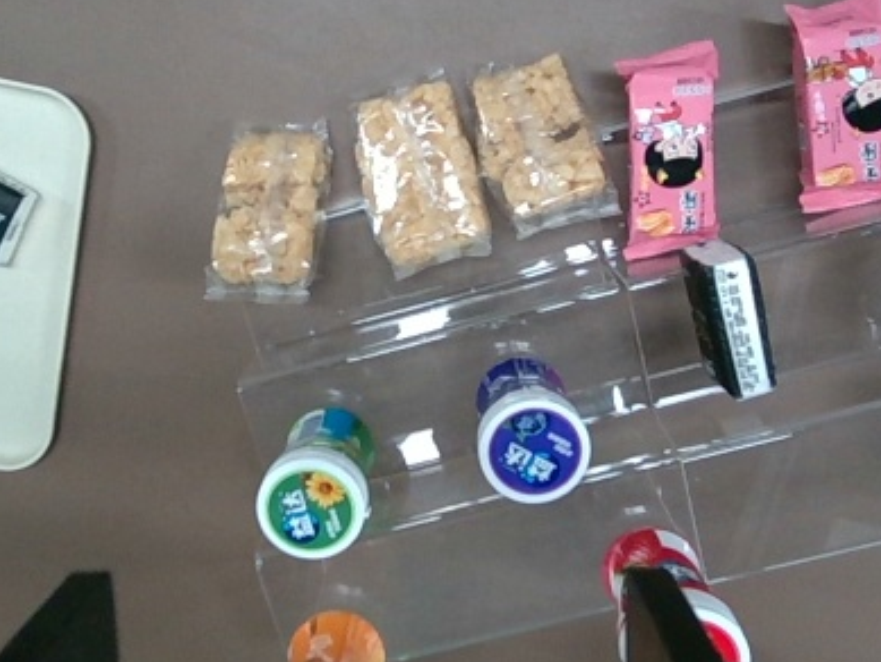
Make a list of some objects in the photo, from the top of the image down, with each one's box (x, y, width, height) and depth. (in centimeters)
1. pink snack package: [616, 41, 102, 220], 50.9 cm
2. small black box: [682, 240, 93, 159], 44.1 cm

